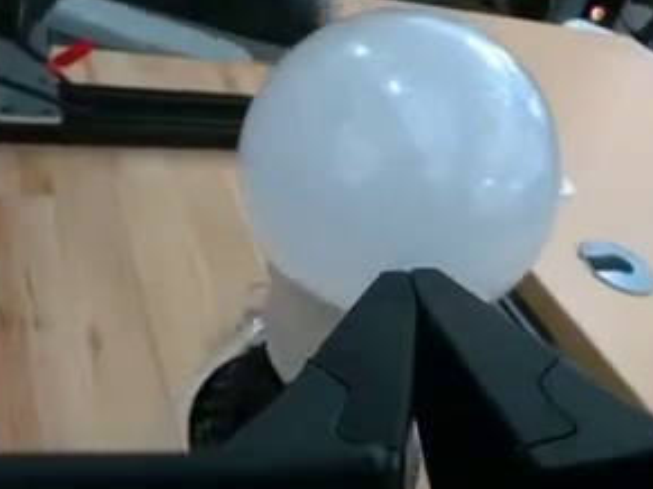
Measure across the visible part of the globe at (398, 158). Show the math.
Real span ~ 5.4 cm
Endpoints: (241, 168), (557, 148)
Span in pixels = sqrt((557 - 241)**2 + (168 - 148)**2) = 317 px
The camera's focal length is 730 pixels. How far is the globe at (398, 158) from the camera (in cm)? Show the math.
Depth = focal length * real span / span in pixels = 730 * 5.4 / 317 = 12.4 cm
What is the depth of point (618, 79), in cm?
116.5
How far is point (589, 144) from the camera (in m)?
0.89
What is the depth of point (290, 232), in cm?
11.9
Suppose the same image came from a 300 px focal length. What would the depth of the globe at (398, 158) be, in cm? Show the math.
Depth = focal length * real span / span in pixels = 300 * 5.4 / 317 = 5.1 cm
